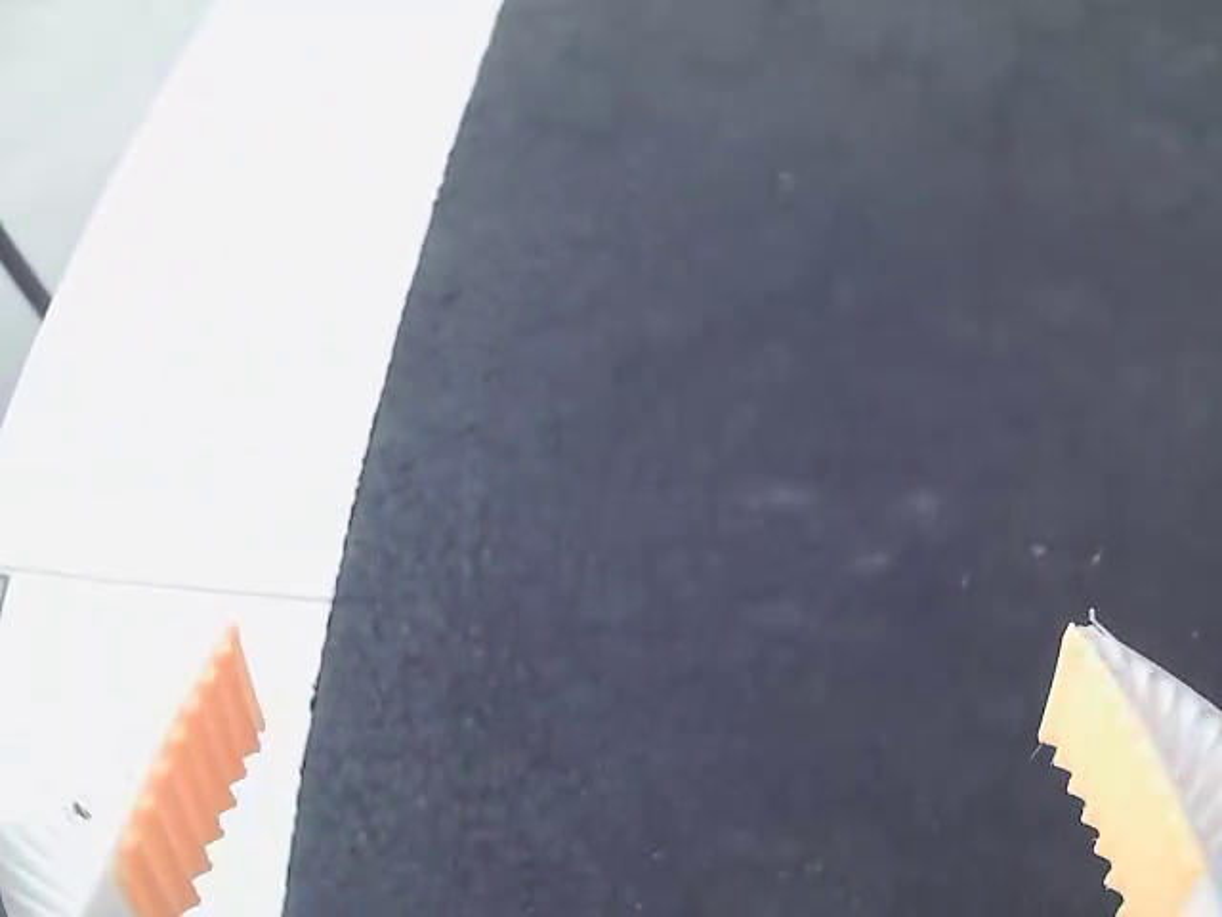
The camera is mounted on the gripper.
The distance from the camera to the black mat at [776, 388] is 45.7 centimeters.
